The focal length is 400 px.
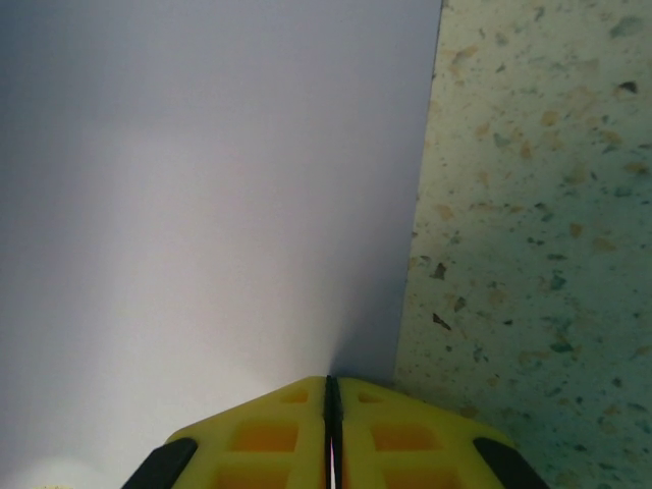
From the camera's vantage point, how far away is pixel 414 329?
81mm

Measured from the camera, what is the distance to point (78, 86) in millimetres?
112

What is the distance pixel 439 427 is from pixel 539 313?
26 millimetres

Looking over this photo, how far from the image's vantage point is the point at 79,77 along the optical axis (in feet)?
0.36

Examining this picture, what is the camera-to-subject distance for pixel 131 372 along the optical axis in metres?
0.13

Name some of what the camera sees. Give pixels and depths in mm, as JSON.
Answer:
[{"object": "paper", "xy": [204, 183], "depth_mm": 99}]

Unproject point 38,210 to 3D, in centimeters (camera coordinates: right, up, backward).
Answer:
(-9.8, 1.3, -13.4)

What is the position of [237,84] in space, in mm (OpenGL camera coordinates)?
(-20, 36, -88)

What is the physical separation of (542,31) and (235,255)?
0.250 feet

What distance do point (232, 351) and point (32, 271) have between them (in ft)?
0.30

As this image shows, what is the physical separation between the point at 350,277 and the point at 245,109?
0.144ft

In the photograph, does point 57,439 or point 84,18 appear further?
point 57,439

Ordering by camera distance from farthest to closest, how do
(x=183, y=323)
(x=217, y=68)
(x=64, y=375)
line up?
(x=64, y=375)
(x=183, y=323)
(x=217, y=68)

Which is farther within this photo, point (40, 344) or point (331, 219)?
point (40, 344)

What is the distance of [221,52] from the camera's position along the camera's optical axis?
8.8cm

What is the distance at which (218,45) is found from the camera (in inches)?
3.47

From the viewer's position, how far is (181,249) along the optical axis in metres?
0.11

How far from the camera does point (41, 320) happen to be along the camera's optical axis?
0.15m
